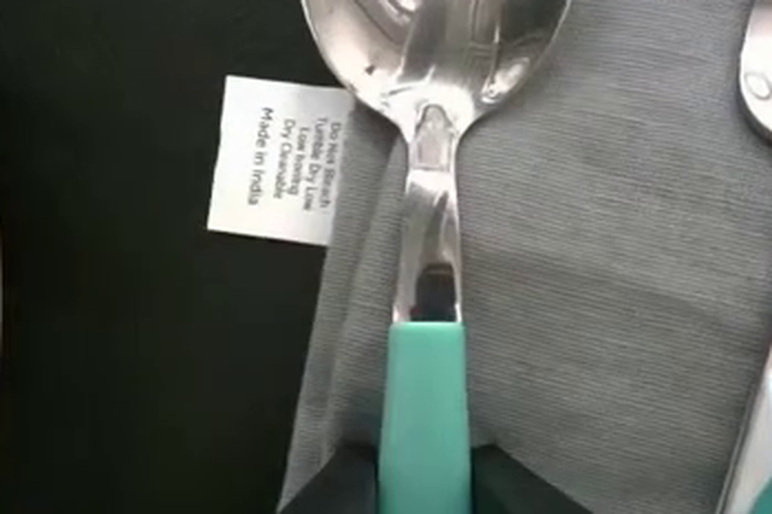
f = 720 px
If you stood in front of the camera looking at it, would the grey cloth napkin near (614, 301) be on your left?
=> yes
Would turning the camera right reduce the error in centring the grey cloth napkin near (614, 301)?
=> yes
